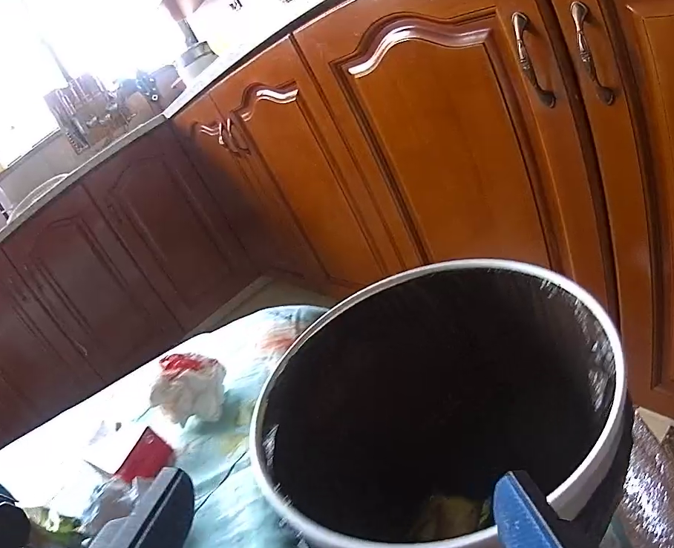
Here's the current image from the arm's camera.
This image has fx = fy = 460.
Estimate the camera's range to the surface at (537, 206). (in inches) 22.1 inches
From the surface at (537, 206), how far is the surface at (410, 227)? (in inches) 11.2 inches
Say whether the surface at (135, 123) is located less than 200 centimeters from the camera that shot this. yep
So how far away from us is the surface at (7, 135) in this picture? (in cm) 153.8 centimeters
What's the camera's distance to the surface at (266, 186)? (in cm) 116.9 centimeters
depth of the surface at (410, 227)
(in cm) 81.5 centimeters
